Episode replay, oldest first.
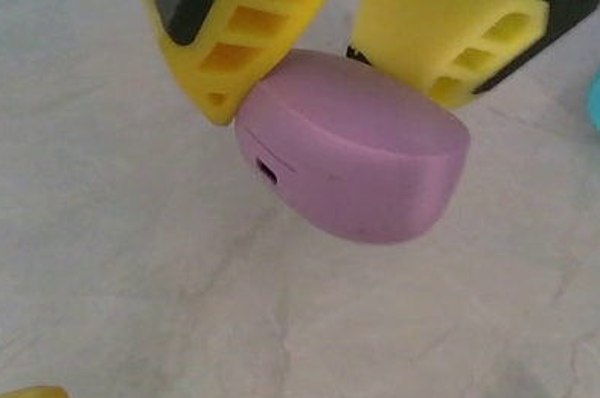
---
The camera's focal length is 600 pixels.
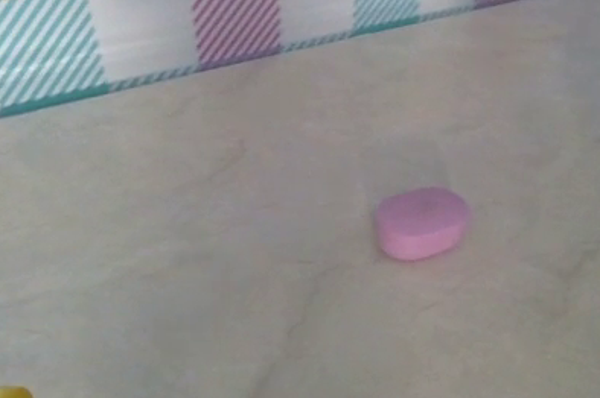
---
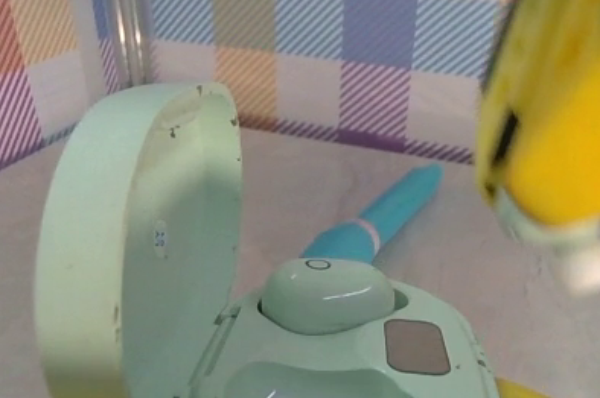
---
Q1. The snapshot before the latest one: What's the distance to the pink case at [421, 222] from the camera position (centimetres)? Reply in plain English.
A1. Depth: 35.7 cm.

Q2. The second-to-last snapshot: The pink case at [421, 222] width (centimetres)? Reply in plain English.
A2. Close to 6.0 cm.

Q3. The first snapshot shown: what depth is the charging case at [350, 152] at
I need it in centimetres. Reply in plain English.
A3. Somewhere near 11.2 cm.

